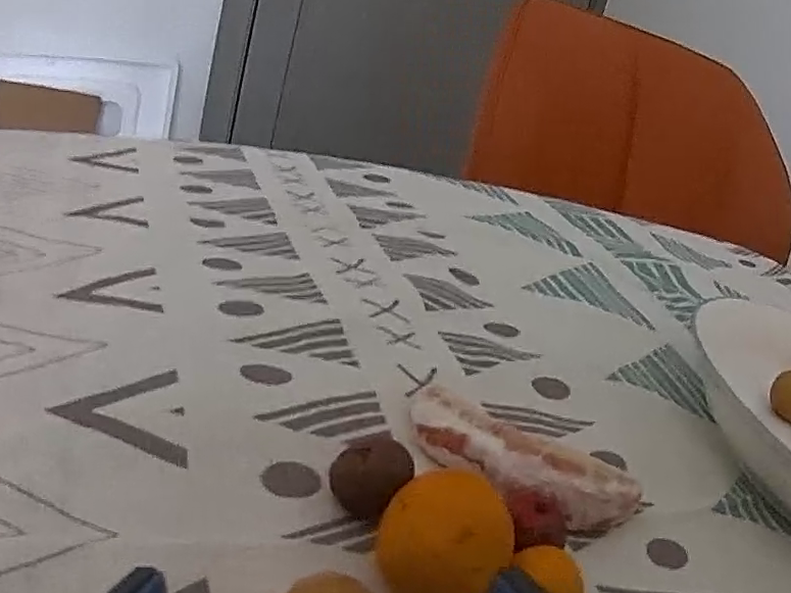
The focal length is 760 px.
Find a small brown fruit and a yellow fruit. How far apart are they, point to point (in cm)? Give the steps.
Small brown fruit: at (365, 478), depth ≈ 21.9 cm
Yellow fruit: at (444, 542), depth ≈ 18.5 cm
Offset in the image plane ≈ 2.2 cm
Depth offset = 21.9 - 18.5 = 3.4 cm
Distance = √(offset in the image plane² + depth offset²) = √(2.2² + 3.4²) = 4.0 cm
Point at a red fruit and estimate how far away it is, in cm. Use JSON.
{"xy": [541, 524], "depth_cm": 21.4}
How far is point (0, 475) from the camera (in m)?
0.202
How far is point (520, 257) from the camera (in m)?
0.427
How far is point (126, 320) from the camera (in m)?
0.281
